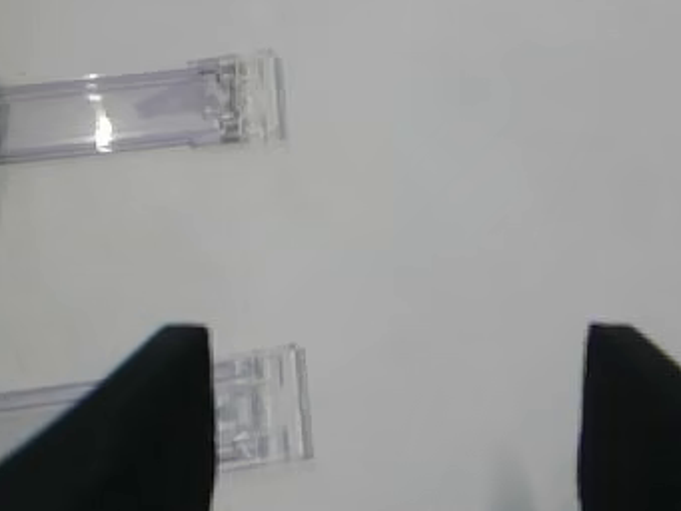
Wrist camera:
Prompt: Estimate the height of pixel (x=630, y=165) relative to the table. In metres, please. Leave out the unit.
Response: 0.000

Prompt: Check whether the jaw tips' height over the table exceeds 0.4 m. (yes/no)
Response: No

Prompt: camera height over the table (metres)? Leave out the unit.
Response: 0.338

